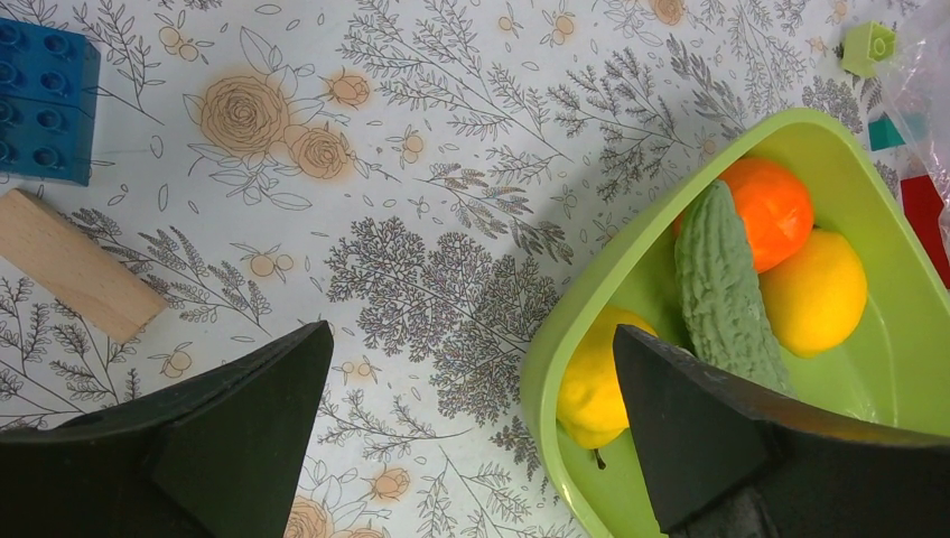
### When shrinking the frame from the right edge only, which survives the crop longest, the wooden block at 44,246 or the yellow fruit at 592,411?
the wooden block

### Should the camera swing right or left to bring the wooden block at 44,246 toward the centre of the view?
left

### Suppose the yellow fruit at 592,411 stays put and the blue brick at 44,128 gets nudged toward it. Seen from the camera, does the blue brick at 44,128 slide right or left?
right

